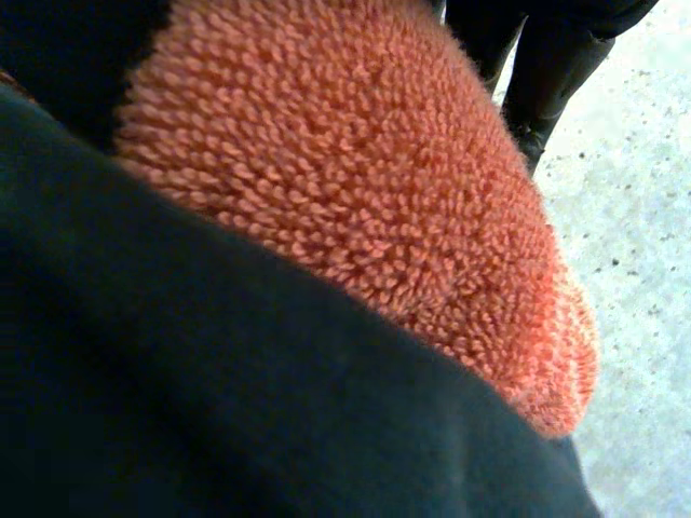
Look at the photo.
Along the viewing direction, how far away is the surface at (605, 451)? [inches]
16.5 inches or so.

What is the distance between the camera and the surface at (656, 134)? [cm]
49.3 centimeters from the camera.

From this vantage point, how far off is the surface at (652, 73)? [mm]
It's 512 millimeters away.

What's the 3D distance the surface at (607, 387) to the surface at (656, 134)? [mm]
approx 300 millimeters

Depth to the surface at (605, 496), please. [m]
Close to 0.410 meters.

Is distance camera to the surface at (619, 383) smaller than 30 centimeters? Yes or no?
no

